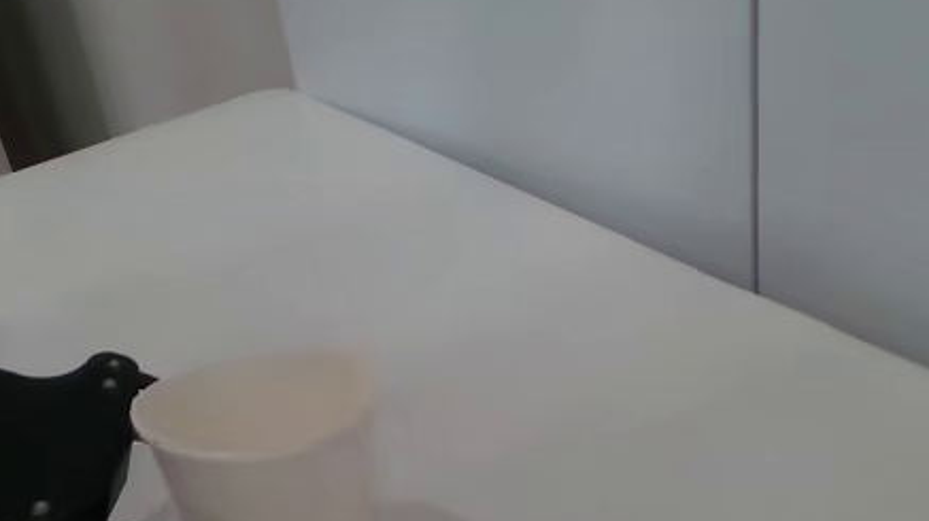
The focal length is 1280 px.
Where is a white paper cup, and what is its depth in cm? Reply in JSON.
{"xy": [262, 492], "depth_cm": 39.3}
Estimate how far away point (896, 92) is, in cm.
50.2
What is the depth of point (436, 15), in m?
0.733
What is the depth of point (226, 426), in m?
0.439
